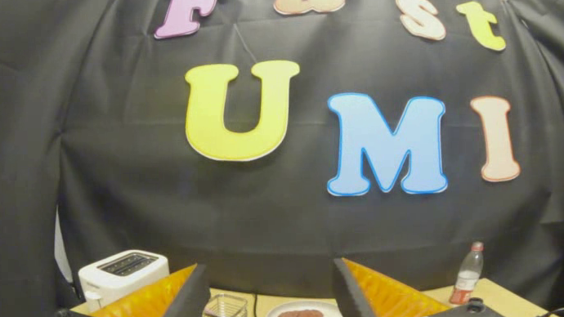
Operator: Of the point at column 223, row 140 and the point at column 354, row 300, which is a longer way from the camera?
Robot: the point at column 223, row 140
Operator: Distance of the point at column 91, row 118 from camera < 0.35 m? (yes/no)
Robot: no
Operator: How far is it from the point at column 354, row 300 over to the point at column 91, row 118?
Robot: 0.994 m
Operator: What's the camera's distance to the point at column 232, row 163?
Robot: 0.729 m
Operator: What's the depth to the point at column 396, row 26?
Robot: 0.752 m
